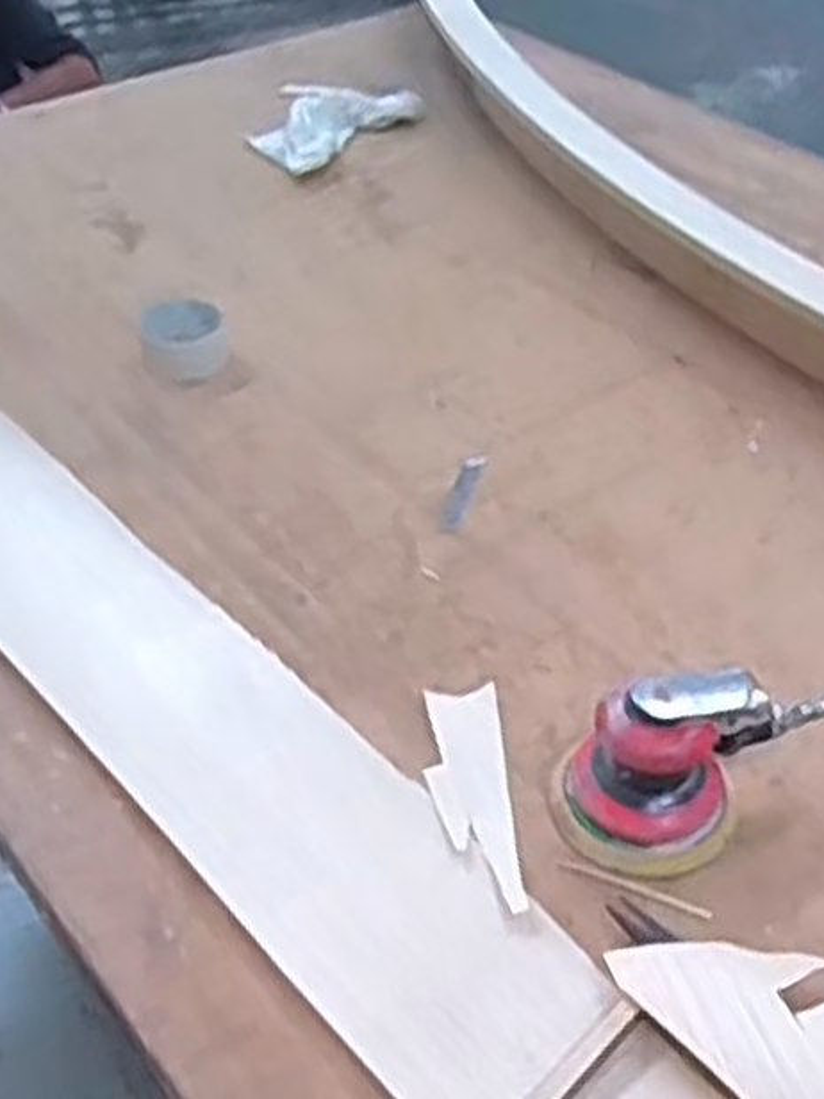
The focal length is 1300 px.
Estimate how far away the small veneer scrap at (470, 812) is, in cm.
83.8
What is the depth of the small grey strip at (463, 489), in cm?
108.5
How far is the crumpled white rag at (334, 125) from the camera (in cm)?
157.3
